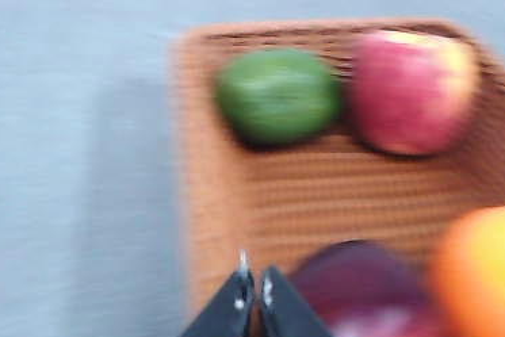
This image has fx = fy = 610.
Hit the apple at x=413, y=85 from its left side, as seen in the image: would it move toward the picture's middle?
no
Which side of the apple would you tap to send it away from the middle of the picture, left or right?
left
